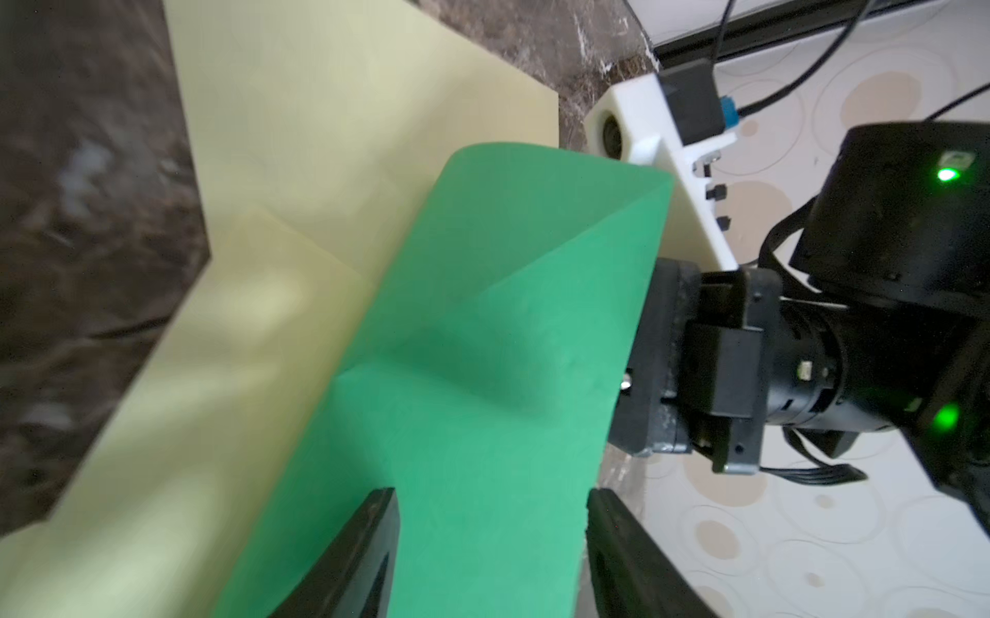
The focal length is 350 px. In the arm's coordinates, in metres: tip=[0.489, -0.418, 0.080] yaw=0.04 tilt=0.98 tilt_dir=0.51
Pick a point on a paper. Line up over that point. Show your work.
Paper: at (335, 97)
Spot straight below the gripper: (363, 443)
Offset right in the image ≈ -0.008 m
Offset up in the image ≈ 0.113 m
Image right, in the arm's axes = (cos(yaw), sin(yaw)) = (cos(0.04), sin(0.04)) = (0.999, 0.040)
Image up, in the arm's axes = (-sin(yaw), cos(yaw)) = (-0.040, 0.999)
Move = offset right × image right + offset up × image up = -0.008 × (0.999, 0.040) + 0.113 × (-0.040, 0.999) = (-0.013, 0.113) m
Target = tip + move = (0.489, -0.418) + (-0.013, 0.113) = (0.476, -0.305) m
Length of the move = √((-0.013)² + 0.113²) = 0.114 m
Lined up already (within 0.02 m)? 0.114 ≥ 0.02, so no
